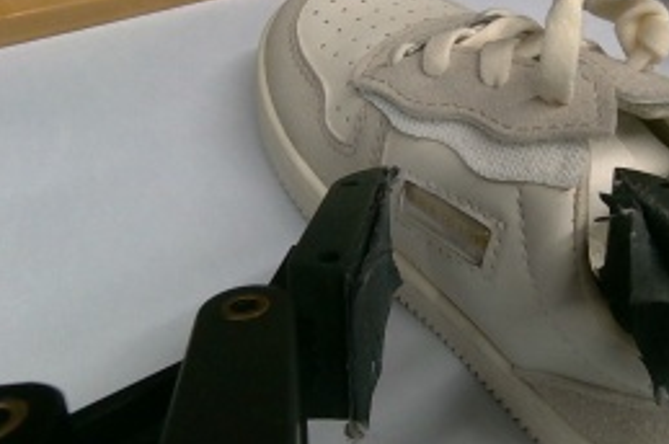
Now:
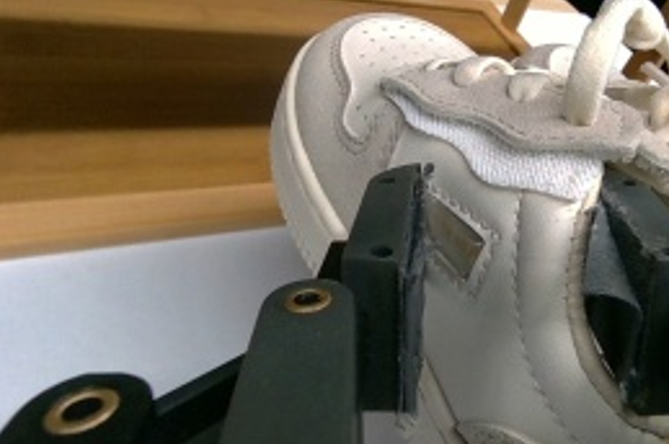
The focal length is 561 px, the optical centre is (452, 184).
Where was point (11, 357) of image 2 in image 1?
[156, 111]
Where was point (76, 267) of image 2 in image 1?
[176, 22]
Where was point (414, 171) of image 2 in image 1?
moved
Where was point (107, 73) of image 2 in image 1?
out of view
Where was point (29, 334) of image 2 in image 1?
[162, 89]
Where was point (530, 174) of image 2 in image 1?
moved
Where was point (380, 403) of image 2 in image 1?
on the gripper
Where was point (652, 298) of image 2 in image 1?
on the gripper
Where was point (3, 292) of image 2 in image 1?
[114, 55]
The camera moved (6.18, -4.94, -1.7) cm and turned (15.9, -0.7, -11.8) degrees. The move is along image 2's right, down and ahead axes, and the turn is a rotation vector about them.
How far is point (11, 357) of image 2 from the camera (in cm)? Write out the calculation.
In image 1: (156, 111)
Lens distortion: small
Corrected for the turn = (156, 111) rotated by (-15.9, 0.7, 11.8) degrees = (173, 209)
Disparity in x = 173 - 11 = 162 px
Pixels from centre = 173 - 452 = -279 px
Depth = (focal length × move right - pixels from centre × move ahead) / disparity = (561 × 6.18 - (-279) × (-1.7)) / 162 = (3466.98 - 474.3) / 162 = 2992.68 / 162 = 18.5 cm
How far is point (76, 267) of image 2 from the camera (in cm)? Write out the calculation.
In image 1: (176, 22)
Lens distortion: small
Corrected for the turn = (176, 22) rotated by (-15.9, 0.7, 11.8) degrees = (220, 133)
Disparity in x = 220 - 76 = 144 px
Pixels from centre = 220 - 452 = -232 px
Depth = (focal length × move right - pixels from centre × move ahead) / disparity = (561 × 6.18 - (-232) × (-1.7)) / 144 = (3466.98 - 394.4) / 144 = 3072.58 / 144 = 21.3 cm
